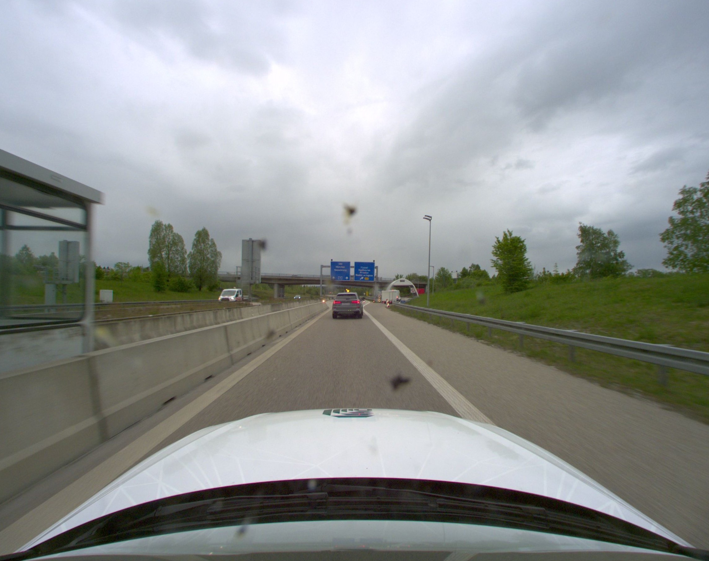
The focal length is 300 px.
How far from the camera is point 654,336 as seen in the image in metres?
8.94

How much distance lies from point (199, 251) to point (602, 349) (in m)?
71.6

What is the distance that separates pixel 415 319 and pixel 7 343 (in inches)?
731

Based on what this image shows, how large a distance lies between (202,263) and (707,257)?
71652 mm

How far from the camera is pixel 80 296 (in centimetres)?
3094

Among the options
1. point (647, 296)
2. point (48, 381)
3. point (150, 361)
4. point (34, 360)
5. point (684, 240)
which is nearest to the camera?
point (48, 381)

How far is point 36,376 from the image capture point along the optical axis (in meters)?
2.48

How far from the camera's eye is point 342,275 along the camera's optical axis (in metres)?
79.7

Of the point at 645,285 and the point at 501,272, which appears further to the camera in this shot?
the point at 501,272

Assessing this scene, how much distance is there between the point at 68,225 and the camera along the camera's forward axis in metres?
3.32

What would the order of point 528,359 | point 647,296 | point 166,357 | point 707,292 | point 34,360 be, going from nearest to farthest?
point 34,360
point 166,357
point 528,359
point 707,292
point 647,296

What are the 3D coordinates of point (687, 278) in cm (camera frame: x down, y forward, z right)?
(-4, 1373, 1442)

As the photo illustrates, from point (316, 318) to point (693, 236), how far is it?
25.4 m

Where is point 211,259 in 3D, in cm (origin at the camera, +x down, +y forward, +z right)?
(-459, 6802, -3286)

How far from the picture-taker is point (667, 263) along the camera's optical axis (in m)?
22.6

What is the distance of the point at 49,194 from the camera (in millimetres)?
3096

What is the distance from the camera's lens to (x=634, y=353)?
5.09 meters

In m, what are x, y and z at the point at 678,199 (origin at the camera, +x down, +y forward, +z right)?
(-5.61, 22.73, 22.95)

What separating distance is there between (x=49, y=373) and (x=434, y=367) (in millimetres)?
5903

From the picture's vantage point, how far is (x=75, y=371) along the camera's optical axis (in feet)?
9.37

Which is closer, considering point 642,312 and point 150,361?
point 150,361

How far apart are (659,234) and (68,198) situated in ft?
104

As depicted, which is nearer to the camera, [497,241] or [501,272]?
[501,272]
